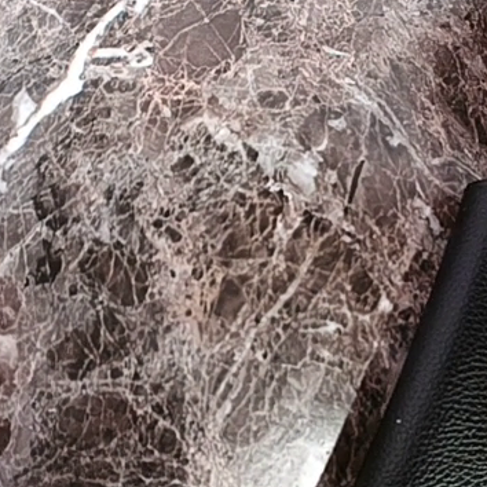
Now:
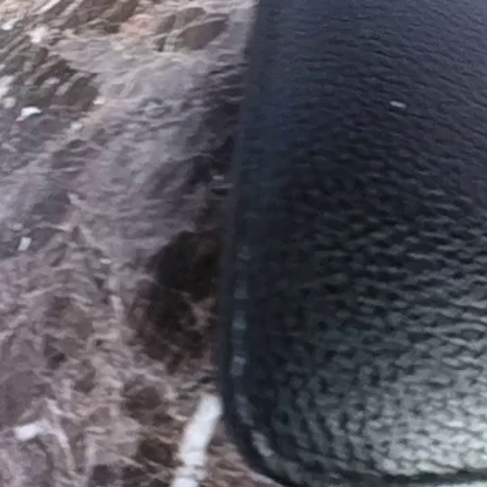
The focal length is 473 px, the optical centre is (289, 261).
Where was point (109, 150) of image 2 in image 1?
out of view
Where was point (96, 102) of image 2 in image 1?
out of view
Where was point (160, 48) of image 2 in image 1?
out of view
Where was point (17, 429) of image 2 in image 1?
out of view
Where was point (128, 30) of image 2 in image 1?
out of view
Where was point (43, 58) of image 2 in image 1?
out of view
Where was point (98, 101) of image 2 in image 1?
out of view
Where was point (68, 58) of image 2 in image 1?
out of view
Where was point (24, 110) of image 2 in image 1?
out of view
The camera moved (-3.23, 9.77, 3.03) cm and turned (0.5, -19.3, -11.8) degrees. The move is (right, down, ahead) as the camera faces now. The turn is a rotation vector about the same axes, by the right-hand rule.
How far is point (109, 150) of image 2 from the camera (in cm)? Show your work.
Same point in image 1: out of view, so can't triangulate
Depth by eye ≈ 10.6 cm
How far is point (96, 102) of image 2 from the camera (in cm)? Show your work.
Same point in image 1: out of view, so can't triangulate
Depth by eye ≈ 10.7 cm
